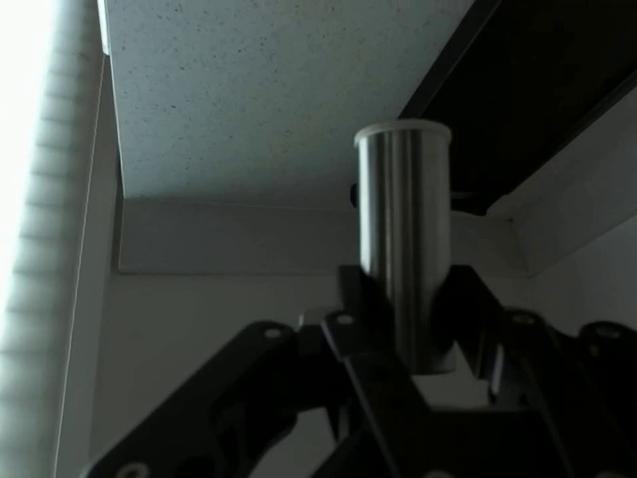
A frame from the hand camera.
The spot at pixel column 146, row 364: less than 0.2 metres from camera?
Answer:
nope
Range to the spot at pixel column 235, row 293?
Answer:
66.2 centimetres
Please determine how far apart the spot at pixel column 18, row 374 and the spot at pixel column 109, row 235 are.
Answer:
20.5 centimetres
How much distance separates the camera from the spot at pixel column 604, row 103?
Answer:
53.0 centimetres
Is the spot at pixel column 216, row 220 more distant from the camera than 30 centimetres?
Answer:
yep
